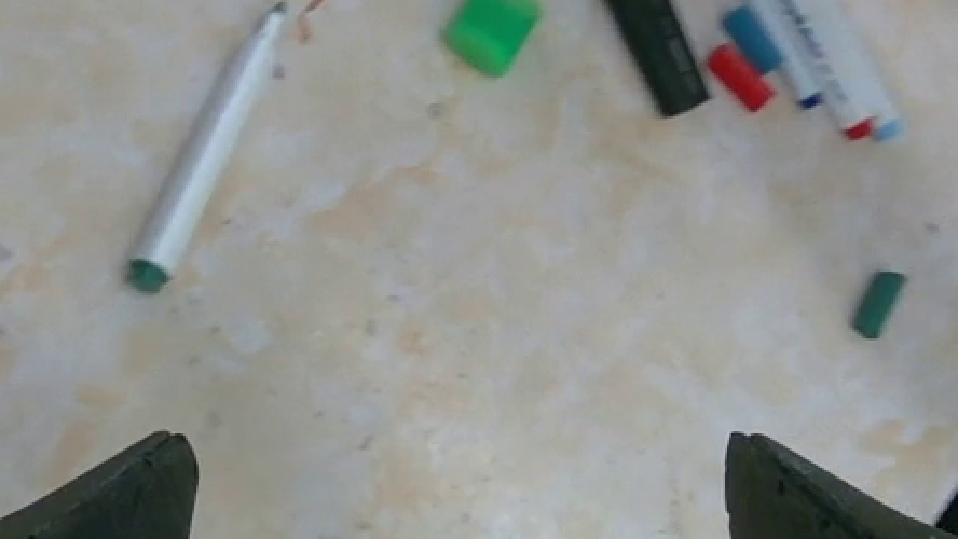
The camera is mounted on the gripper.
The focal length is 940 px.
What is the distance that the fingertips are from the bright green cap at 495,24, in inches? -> Estimated at 9.3 in.
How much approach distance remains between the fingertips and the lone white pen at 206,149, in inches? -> The lone white pen at 206,149 is 6.1 in ahead.
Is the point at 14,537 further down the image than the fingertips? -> Yes.
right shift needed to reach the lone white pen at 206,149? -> No
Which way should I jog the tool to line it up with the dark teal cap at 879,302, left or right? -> From what I can see, right.
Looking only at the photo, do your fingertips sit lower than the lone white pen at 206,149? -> Yes.
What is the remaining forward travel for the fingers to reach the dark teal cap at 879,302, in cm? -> 18.8 cm forward.
